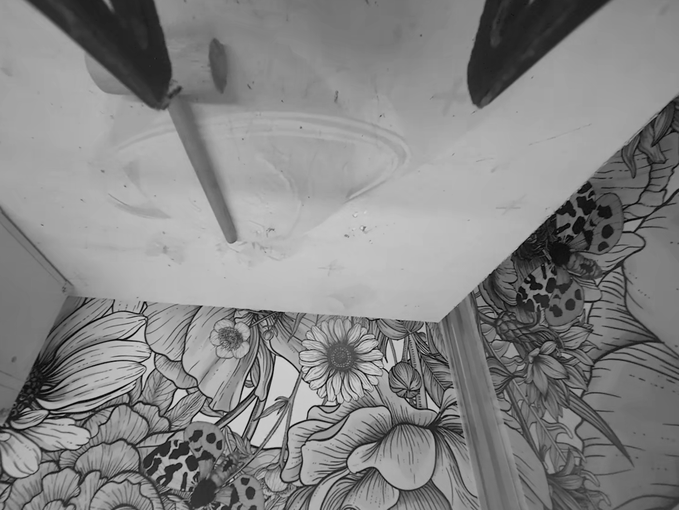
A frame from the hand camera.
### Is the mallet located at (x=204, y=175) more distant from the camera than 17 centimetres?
yes

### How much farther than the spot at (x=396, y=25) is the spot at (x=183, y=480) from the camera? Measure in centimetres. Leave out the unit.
16.1

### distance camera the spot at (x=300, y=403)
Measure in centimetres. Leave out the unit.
42.0

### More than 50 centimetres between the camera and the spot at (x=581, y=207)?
no

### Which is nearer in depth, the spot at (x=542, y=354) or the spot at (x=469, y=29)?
spot at (x=469, y=29)

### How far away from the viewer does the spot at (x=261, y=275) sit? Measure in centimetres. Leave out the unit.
38.5

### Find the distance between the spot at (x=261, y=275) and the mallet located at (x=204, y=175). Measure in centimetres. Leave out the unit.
16.8

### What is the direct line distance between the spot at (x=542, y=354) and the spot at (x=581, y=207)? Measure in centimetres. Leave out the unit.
15.8

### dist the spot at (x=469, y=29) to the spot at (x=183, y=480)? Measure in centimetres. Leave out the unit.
48.2

